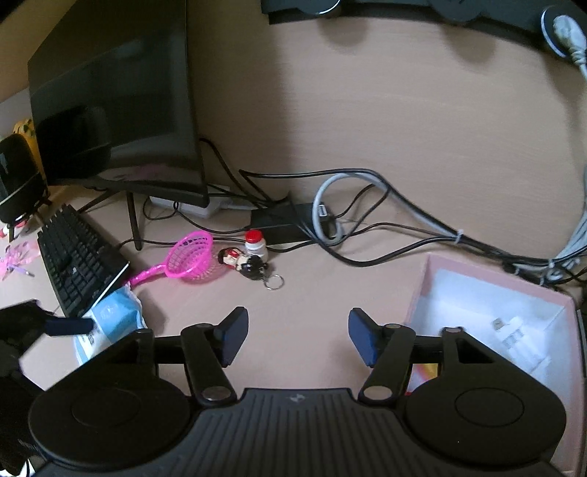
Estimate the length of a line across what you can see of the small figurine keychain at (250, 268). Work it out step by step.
Physical span ~ 2.6 cm
Edge pixels: (246, 277), (257, 256)
Span in the image = sqrt((257 - 246)**2 + (277 - 256)**2) = 24 px
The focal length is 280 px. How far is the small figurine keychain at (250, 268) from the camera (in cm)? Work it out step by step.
Depth = focal length * physical span / span in the image = 280 * 2.6 / 24 = 30.3 cm
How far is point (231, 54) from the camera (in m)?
0.30
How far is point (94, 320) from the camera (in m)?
0.23
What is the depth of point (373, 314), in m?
0.26
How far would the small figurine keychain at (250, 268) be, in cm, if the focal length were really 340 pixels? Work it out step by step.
Depth = focal length * physical span / span in the image = 340 * 2.6 / 24 = 36.8 cm
